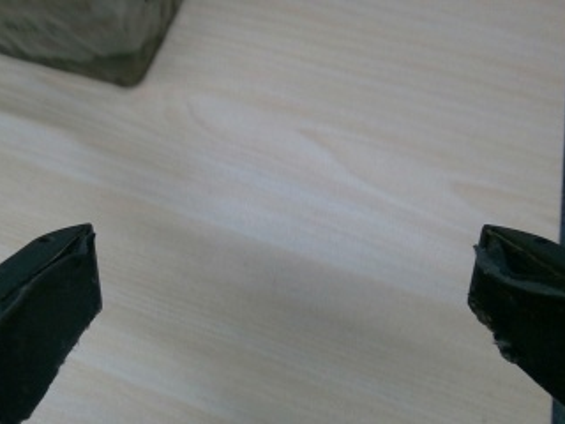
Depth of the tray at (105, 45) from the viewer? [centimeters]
18.8cm

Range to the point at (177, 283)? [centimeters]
18.3cm

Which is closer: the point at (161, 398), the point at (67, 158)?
the point at (161, 398)

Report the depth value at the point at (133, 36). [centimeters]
19.7cm

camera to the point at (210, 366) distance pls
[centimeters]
17.1cm

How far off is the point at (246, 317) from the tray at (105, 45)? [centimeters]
15.3cm

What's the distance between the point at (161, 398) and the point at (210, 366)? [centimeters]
2.5cm

